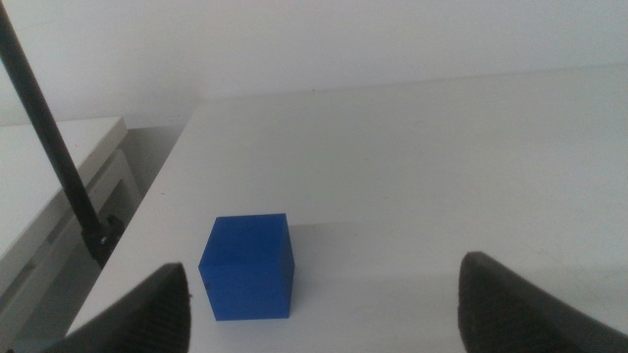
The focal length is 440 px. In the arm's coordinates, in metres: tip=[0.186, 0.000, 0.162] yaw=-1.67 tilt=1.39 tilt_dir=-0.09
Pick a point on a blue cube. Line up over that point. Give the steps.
Blue cube: at (247, 267)
Spot straight below the gripper: below the picture
Gap right in the picture ≈ -0.047 m
Gap up in the picture ≈ 0.103 m
Picture right, in the arm's axes = (cos(yaw), sin(yaw)) = (cos(-1.67), sin(-1.67)) = (-0.099, -0.995)
Picture up, in the arm's axes = (-sin(yaw), cos(yaw)) = (0.995, -0.099)
Move = gap right * picture right + gap up * picture up = -0.047 * (-0.099, -0.995) + 0.103 * (0.995, -0.099) = (0.107, 0.037) m
Goal = tip + move = (0.186, 0.000) + (0.107, 0.037) = (0.293, 0.037) m
Length of the move = sqrt(0.107^2 + 0.037^2) = 0.113 m
Lined up before the move (within 0.02 m)? 0.113 >= 0.02, so no
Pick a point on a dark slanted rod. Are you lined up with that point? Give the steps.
Dark slanted rod: at (49, 138)
Spot straight below the gripper: below the picture
Gap right in the picture ≈ -0.243 m
Gap up in the picture ≈ 0.270 m
Picture right, in the arm's axes = (cos(yaw), sin(yaw)) = (cos(-1.67), sin(-1.67)) = (-0.099, -0.995)
Picture up, in the arm's axes = (-sin(yaw), cos(yaw)) = (0.995, -0.099)
Move = gap right * picture right + gap up * picture up = -0.243 * (-0.099, -0.995) + 0.270 * (0.995, -0.099) = (0.293, 0.215) m
Goal = tip + move = (0.186, 0.000) + (0.293, 0.215) = (0.479, 0.215) m
Length of the move = sqrt(0.293^2 + 0.215^2) = 0.363 m
Lined up (within 0.02 m)? 0.363 >= 0.02, so no
